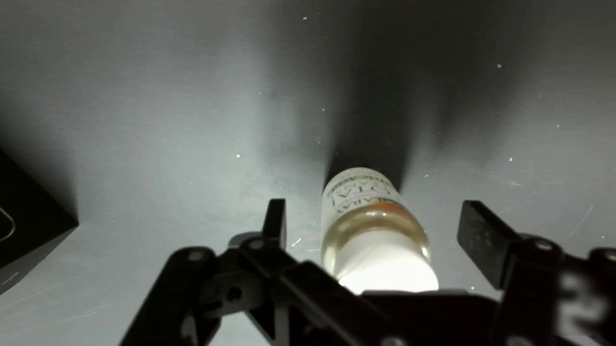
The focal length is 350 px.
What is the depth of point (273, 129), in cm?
23.0
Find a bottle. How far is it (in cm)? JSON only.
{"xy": [375, 250], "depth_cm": 13.1}
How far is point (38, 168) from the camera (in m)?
0.243
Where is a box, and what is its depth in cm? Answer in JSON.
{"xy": [37, 224], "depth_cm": 22.6}
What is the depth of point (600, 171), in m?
0.230
